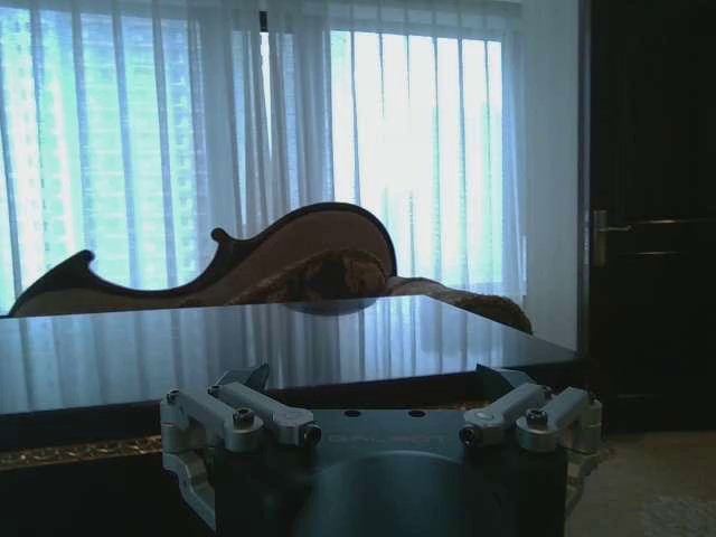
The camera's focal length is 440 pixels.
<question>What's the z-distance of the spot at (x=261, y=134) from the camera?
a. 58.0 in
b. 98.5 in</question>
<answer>b</answer>
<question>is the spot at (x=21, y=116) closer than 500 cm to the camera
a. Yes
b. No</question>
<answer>a</answer>
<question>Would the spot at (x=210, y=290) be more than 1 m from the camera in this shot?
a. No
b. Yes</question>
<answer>b</answer>
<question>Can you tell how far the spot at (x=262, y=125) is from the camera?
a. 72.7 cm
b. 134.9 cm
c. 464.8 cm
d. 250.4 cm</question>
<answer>d</answer>
